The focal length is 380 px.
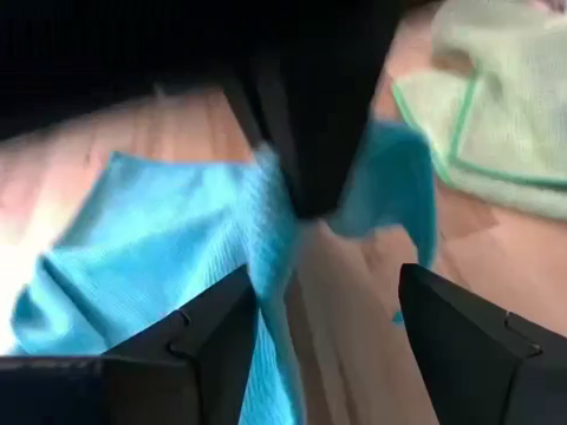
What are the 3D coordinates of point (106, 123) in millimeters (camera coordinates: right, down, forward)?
(-203, -103, 450)

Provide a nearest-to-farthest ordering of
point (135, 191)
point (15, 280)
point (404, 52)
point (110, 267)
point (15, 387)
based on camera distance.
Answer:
1. point (15, 387)
2. point (110, 267)
3. point (135, 191)
4. point (15, 280)
5. point (404, 52)

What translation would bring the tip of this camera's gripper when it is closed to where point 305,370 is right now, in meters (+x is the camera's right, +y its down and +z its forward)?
(-0.003, 0.066, 0.099)

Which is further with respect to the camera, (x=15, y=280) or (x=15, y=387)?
(x=15, y=280)

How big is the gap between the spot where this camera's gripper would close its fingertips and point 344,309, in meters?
0.124

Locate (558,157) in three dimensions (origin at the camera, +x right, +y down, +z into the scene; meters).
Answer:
(0.171, -0.034, 0.229)

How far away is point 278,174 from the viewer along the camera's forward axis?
0.308ft

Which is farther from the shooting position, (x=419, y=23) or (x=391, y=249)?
(x=419, y=23)

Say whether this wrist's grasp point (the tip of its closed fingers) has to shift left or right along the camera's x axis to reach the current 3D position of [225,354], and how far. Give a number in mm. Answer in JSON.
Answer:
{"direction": "left", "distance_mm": 26}

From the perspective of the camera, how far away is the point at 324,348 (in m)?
0.213

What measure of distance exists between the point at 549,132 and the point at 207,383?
262mm

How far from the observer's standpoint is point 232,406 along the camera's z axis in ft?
0.257

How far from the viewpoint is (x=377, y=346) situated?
0.206m

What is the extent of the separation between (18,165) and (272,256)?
456mm

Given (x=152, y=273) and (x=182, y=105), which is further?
(x=182, y=105)

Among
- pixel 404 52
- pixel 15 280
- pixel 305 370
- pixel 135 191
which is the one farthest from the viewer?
pixel 404 52

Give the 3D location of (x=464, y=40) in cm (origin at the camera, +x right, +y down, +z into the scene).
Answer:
(14.0, -13.2, 28.7)

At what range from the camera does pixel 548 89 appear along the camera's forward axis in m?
0.241

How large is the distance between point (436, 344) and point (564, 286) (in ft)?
0.550

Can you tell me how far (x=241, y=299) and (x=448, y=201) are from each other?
0.213 m

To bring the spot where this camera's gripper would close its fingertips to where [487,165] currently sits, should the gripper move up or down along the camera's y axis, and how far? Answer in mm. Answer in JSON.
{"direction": "up", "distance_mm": 51}

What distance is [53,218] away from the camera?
35.5 cm

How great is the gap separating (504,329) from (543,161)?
0.217m

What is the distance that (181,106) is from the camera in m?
0.430

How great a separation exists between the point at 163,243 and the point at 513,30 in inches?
11.20

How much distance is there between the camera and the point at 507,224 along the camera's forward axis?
0.761ft

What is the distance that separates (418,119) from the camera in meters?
0.288
